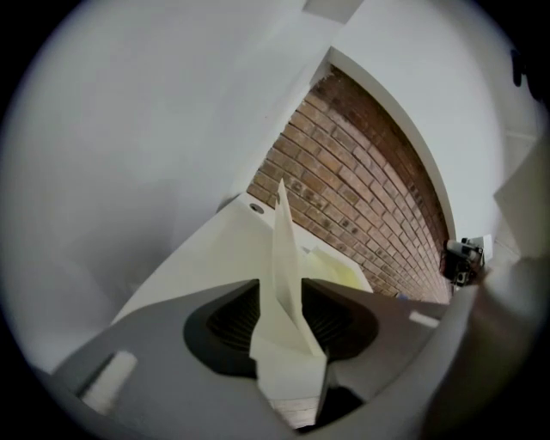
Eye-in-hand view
Pixel (355, 269) sits 64.2 cm from the camera.
Pixel (247, 253) sits 30.6 cm from the camera.
Pixel (275, 184) sits 56.2 cm from the camera.
Pixel (168, 135) sits 15.4 cm from the camera.
